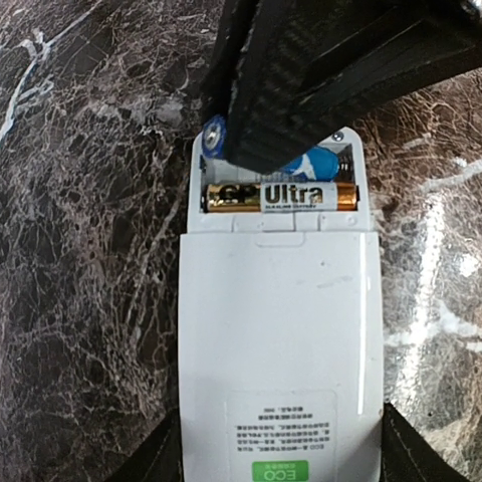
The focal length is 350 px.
left-right and up-down from the gripper's centerline to the blue battery at (318, 165) (mm; use signs: + is right and up) = 10, 68
the small green sticker offset left or right of the fingertips (mm; count right as positive) = 2
the blue battery at (318, 165) approach depth from the fingertips (mm) = 34
